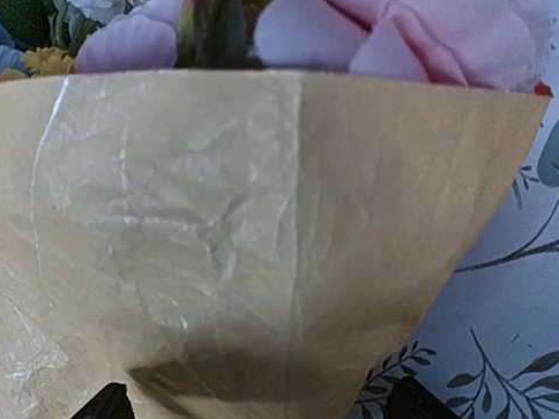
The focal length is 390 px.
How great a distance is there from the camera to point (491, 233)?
9.3 centimetres

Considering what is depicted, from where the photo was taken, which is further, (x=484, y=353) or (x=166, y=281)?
(x=484, y=353)

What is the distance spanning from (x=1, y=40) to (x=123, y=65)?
0.361 feet

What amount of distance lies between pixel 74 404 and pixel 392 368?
0.354 ft

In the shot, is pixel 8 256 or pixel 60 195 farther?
pixel 8 256

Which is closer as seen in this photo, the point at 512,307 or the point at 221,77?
the point at 221,77

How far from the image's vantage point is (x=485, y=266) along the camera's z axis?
0.092 meters

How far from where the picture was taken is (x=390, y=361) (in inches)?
3.99

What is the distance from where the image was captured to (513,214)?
0.296 feet

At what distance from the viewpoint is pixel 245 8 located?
0.196ft

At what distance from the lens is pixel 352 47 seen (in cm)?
4.7

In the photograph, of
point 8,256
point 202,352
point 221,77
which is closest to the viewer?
point 221,77

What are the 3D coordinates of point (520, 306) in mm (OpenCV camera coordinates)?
(61, 25, 85)

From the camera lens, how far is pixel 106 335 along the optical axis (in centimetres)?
8.5

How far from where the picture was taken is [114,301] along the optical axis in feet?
0.235

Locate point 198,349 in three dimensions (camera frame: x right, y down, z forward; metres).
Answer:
(-0.015, 0.026, 0.068)

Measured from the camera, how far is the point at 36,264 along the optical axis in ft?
0.270

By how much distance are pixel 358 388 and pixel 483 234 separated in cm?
5.2

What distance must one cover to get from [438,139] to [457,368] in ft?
0.233

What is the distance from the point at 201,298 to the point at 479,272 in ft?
0.236

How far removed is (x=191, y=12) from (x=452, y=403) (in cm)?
11.2

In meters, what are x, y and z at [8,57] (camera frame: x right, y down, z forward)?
(-0.108, -0.061, 0.124)

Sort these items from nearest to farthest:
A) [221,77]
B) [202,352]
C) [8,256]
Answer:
[221,77] < [202,352] < [8,256]
